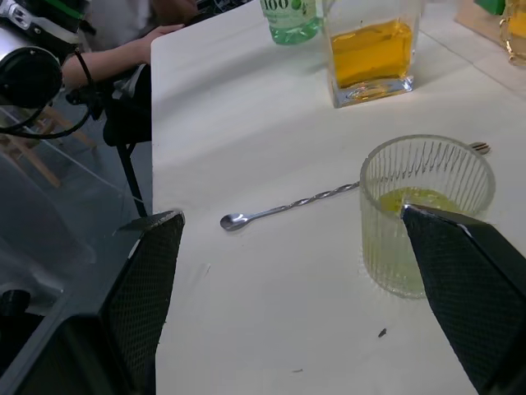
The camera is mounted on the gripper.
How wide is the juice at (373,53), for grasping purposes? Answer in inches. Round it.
3 inches.
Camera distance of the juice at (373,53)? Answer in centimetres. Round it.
34 centimetres.
